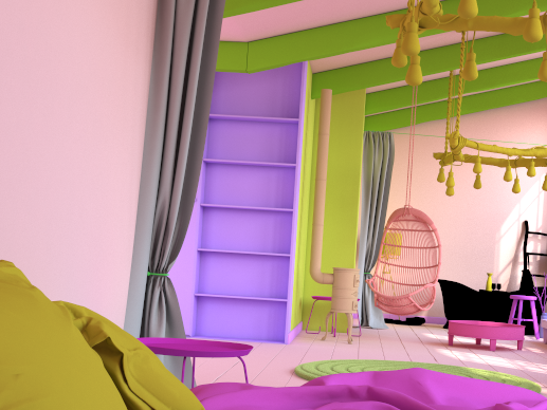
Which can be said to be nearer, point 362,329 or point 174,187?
point 174,187

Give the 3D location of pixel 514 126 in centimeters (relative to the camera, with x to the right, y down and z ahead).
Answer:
(386, -126, 1497)

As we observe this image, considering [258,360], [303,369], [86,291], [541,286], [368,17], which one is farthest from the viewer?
[541,286]

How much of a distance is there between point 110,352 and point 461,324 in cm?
829

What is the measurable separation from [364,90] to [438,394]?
8816 millimetres

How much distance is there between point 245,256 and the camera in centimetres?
999

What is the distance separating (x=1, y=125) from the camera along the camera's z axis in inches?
126

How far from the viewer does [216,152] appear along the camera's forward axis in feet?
33.1

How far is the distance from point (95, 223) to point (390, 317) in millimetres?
11051

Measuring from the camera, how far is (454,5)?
8918 millimetres

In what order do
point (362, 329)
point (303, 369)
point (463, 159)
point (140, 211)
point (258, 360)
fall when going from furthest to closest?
point (362, 329) → point (463, 159) → point (258, 360) → point (303, 369) → point (140, 211)

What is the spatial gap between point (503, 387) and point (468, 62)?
283cm

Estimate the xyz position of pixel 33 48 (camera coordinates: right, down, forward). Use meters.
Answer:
(-0.87, -0.57, 3.46)

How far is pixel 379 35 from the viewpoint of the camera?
8.97m

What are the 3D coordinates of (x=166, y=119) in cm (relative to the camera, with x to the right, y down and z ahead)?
(-61, -49, 544)

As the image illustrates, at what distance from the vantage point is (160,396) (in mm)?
2810

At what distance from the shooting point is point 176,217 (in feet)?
17.0

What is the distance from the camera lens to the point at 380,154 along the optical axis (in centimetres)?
1324

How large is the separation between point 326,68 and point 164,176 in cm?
599

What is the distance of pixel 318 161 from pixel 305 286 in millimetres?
2050

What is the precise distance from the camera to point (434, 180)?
15032 mm

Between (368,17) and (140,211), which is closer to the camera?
(140,211)

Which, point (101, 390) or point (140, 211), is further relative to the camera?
point (140, 211)
